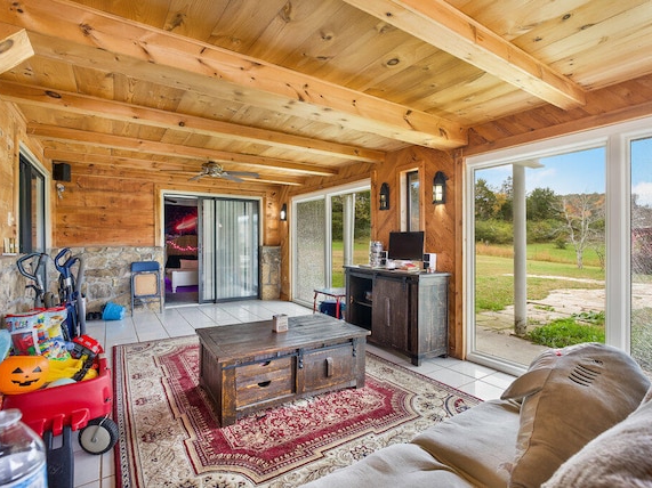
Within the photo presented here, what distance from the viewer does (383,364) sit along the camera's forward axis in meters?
3.65

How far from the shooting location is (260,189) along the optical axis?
25.0ft

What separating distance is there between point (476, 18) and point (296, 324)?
8.69 ft

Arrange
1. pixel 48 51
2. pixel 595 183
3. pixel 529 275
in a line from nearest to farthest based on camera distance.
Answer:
pixel 48 51 → pixel 595 183 → pixel 529 275

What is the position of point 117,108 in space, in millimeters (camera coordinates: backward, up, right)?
(-3142, 1220, -1883)

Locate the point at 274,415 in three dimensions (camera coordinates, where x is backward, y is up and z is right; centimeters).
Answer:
(-258, -128, -38)

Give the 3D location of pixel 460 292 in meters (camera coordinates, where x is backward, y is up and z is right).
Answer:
(-3.79, -0.54, 1.50)

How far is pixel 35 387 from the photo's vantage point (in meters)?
1.96

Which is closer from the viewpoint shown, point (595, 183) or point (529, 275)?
point (595, 183)

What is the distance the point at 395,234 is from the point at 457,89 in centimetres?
193

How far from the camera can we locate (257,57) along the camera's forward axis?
237 centimetres

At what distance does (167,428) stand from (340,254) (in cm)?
419

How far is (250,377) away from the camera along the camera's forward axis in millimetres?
2542

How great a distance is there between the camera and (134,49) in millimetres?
1968

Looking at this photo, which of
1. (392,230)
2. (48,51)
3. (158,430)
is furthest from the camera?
(392,230)

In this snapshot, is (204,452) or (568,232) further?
(568,232)

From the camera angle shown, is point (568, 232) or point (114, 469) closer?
point (114, 469)

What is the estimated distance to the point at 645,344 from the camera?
2.58 meters

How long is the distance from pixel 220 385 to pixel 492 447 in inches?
72.0

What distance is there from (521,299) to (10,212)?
4.98 m

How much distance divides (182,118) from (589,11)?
3274 millimetres

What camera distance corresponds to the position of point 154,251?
21.1 ft

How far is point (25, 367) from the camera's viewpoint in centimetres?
196
